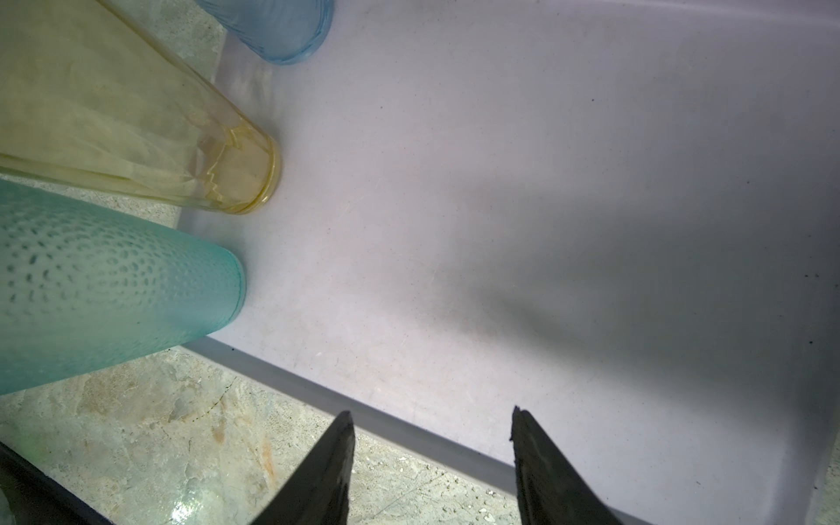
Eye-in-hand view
Cutting the photo along a vertical line between the dotted teal tumbler seen at 114,281 and the blue tumbler seen at 281,27, which half, right or left, would the dotted teal tumbler seen at 114,281 end up in? Answer: left
Mirror this picture across its vertical midline: is the dotted teal tumbler seen at 114,281 now left or right of centre? Answer: right
